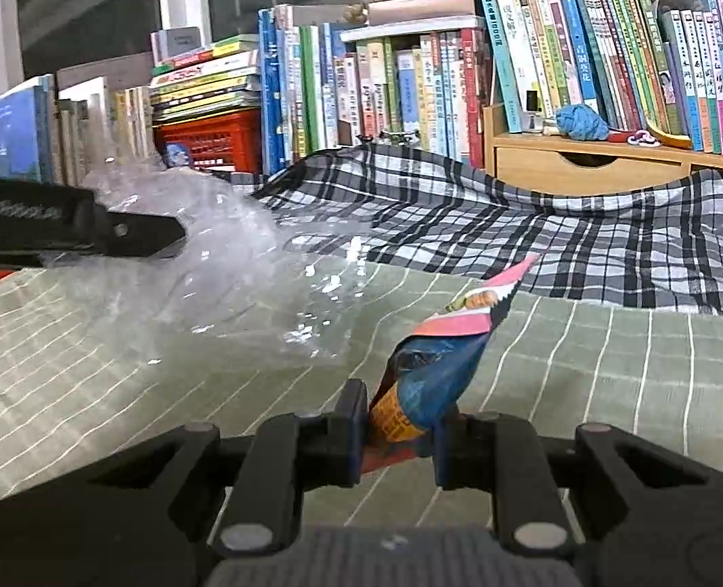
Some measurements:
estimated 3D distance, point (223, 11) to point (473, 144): 78.9 centimetres
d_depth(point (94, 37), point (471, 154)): 22.9 centimetres
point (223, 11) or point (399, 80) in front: point (399, 80)
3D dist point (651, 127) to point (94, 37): 104.4 centimetres
